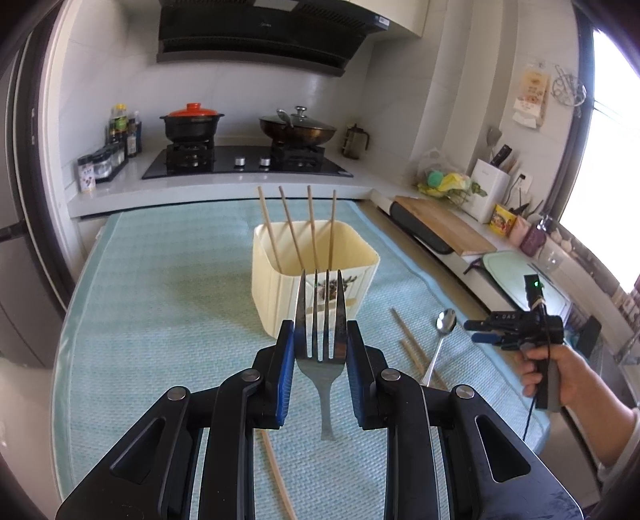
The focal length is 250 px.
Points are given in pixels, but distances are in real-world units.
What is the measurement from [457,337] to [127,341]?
0.576 m

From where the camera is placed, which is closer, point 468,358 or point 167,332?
point 167,332

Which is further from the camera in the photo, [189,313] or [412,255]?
[412,255]

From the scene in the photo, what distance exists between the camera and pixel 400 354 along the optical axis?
14.47 inches

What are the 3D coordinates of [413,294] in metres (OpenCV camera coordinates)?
(0.205, 0.063, 0.501)

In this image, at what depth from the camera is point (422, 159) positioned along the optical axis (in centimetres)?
93.2

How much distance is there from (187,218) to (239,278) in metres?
0.266

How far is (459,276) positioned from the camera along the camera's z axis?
1.810 feet

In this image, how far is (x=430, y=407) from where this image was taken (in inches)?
2.63

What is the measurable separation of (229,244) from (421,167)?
2.715 ft

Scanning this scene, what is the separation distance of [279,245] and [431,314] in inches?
13.00

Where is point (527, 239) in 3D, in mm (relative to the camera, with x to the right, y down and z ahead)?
(839, -102, 719)

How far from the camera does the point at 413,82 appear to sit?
799mm

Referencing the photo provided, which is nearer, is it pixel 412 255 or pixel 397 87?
pixel 412 255

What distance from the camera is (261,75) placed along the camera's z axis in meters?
0.891

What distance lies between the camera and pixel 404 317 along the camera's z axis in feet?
1.449

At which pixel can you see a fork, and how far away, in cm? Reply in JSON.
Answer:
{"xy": [321, 370], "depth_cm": 11.8}

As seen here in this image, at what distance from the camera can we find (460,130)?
2.748ft
